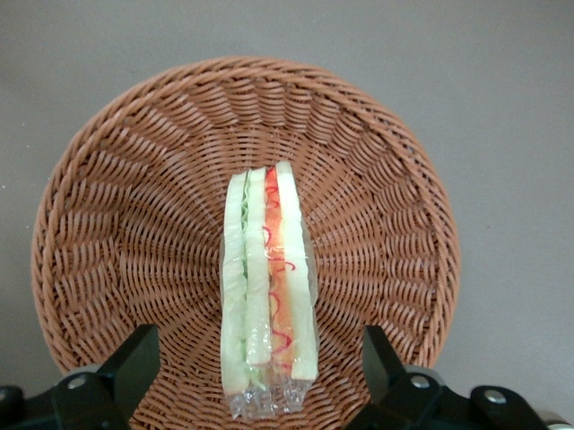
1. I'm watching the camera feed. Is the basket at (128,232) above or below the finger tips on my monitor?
above
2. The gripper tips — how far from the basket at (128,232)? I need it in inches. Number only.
6.5
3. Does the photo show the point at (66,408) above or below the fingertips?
below
